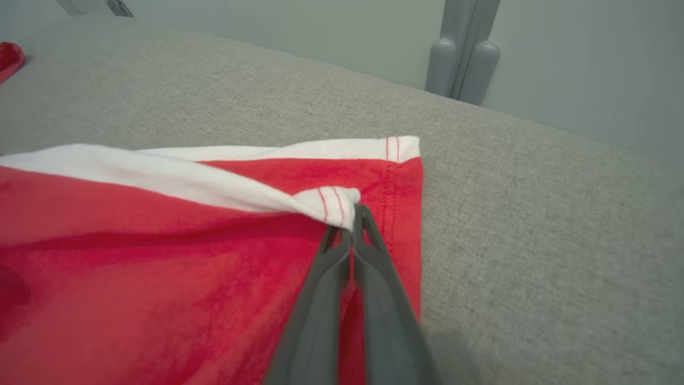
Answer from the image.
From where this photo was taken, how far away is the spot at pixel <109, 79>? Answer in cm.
It's roughly 18.6 cm from the lens.
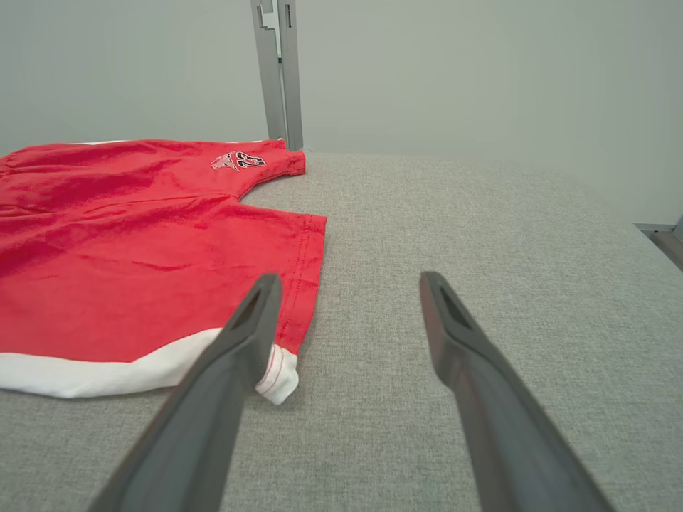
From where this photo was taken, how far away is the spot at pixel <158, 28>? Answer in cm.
It's roughly 57.2 cm from the lens.
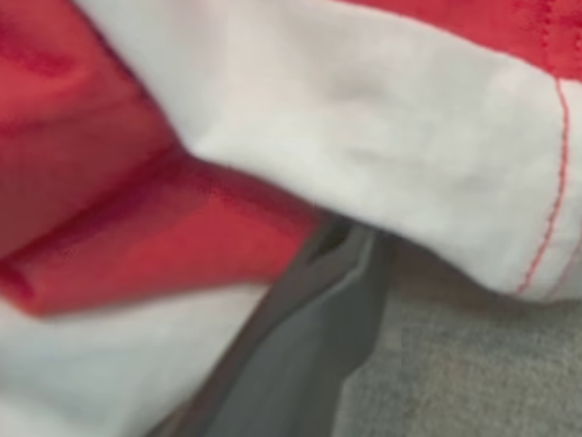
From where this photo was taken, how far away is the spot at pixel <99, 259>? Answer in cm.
It's roughly 10.5 cm from the lens.
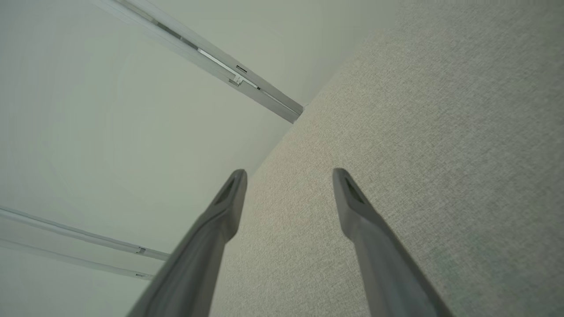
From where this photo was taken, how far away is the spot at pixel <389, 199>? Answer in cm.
It's roughly 18.2 cm from the lens.
